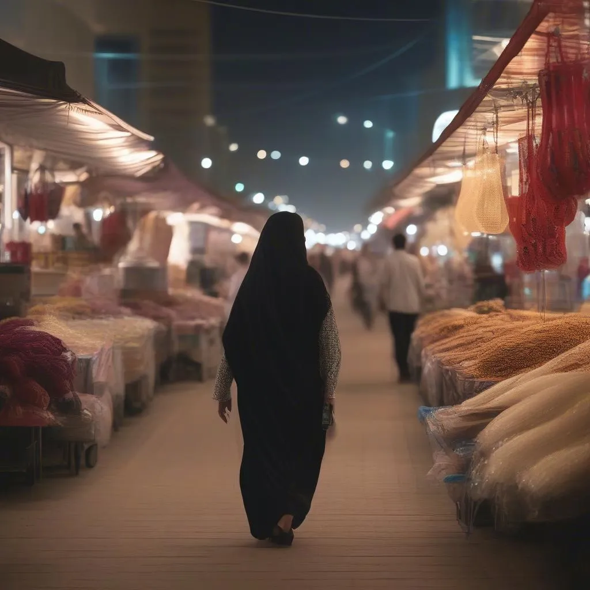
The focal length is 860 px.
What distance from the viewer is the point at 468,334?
7637 millimetres

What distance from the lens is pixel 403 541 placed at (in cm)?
477

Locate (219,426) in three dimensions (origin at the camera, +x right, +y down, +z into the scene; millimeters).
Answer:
(-754, 1319, 8664)

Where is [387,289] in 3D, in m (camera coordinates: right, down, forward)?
(1.25, -0.07, 11.67)

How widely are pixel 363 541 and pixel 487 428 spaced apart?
3.06 ft

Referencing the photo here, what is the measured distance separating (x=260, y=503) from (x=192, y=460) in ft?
8.09

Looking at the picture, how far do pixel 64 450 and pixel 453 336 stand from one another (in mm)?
3630

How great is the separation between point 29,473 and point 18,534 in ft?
4.10

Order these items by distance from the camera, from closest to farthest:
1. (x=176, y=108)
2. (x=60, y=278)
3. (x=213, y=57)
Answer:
(x=60, y=278)
(x=213, y=57)
(x=176, y=108)

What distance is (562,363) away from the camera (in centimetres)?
510

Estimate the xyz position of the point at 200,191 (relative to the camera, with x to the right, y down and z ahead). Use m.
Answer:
(-1.45, -1.59, 13.30)

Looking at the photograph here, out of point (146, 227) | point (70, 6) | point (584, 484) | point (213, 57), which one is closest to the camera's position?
point (584, 484)

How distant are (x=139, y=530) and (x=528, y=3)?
11.0 meters

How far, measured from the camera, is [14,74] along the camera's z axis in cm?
532

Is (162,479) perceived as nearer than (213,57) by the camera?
Yes

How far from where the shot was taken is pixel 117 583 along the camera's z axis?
13.3 feet

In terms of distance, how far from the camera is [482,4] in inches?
618

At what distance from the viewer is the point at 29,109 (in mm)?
6215

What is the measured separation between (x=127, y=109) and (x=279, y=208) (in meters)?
25.9

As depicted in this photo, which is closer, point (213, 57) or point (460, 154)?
point (460, 154)

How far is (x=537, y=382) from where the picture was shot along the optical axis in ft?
16.1

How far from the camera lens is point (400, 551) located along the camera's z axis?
4586mm

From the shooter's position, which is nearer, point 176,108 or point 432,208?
point 432,208
